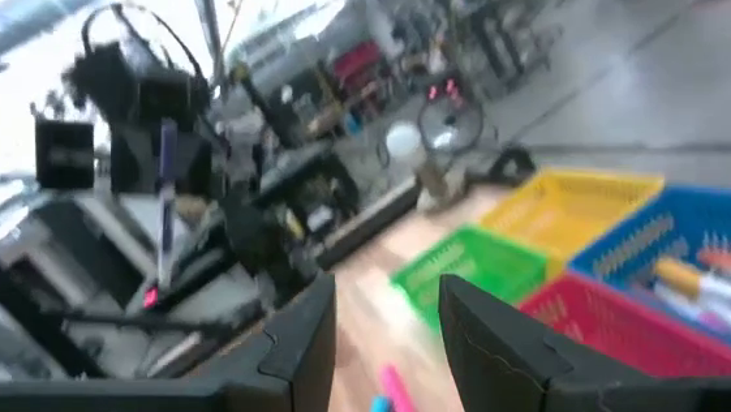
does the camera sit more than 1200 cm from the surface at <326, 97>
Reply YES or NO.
NO
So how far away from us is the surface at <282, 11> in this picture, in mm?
4547 mm
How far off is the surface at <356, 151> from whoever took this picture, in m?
5.052 m
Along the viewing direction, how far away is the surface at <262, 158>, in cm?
41.4 cm
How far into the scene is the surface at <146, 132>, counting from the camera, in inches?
14.1 in
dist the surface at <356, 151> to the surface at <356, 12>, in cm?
153.3 cm
